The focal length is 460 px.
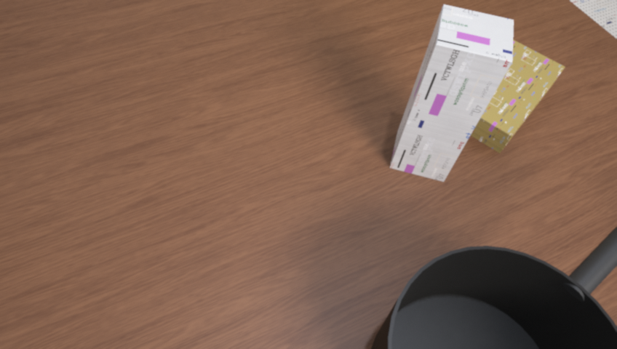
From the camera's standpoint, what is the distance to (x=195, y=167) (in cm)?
57.9

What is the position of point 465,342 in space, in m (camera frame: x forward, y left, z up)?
(0.475, -0.163, -0.175)

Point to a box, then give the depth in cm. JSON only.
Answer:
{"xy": [452, 89], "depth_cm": 46.6}

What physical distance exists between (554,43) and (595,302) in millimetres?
520

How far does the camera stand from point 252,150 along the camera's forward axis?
1.967 feet

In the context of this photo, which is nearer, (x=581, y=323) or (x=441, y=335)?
(x=581, y=323)

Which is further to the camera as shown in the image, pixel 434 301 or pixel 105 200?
pixel 105 200

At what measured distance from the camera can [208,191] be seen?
56.0cm

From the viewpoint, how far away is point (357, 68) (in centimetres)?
69.8

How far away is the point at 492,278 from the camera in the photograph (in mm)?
457

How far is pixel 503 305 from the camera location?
0.487 meters

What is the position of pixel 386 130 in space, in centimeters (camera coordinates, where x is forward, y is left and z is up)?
(63.3, -10.8, 6.1)

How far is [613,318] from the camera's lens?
50.4 cm

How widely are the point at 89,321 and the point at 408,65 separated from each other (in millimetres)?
551

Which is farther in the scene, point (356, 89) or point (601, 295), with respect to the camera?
point (356, 89)

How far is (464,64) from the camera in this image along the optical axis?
1.434 ft

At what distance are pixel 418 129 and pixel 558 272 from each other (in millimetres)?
207

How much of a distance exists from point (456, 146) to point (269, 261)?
252 mm
